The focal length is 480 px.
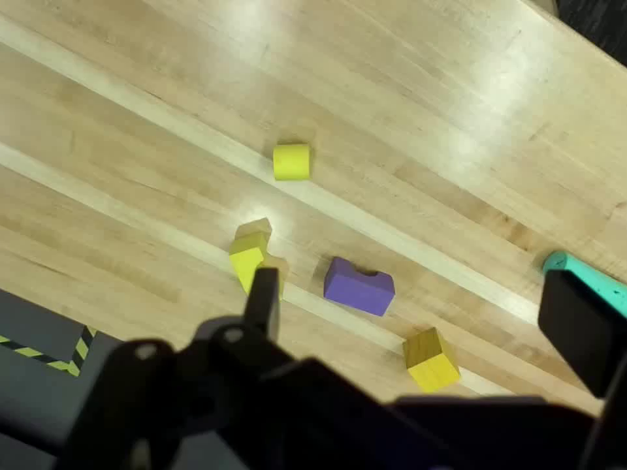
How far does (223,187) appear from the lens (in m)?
0.53

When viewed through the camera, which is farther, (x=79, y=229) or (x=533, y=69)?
(x=79, y=229)

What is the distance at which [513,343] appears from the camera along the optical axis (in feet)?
2.07

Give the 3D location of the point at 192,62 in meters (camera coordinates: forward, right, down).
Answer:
(0.472, -0.118, -0.169)

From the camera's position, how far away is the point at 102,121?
506 millimetres

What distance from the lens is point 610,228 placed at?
21.57 inches

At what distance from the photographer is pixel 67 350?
1.66 metres

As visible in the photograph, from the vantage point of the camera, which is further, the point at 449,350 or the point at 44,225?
the point at 449,350

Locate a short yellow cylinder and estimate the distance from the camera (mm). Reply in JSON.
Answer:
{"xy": [291, 161], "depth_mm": 481}

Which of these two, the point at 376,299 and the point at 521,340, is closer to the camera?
the point at 376,299

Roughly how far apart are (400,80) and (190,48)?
0.21 m

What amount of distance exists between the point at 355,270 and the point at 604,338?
0.46 metres

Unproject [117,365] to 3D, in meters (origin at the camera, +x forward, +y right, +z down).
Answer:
(0.102, -0.041, 0.027)

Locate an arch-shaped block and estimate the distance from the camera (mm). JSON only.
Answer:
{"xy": [360, 288], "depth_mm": 548}

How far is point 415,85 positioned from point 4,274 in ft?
1.79

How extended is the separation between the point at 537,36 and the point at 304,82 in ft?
0.75

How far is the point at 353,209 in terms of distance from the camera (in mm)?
540

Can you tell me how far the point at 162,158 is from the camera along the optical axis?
1.703 ft

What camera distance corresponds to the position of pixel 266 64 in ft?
1.54
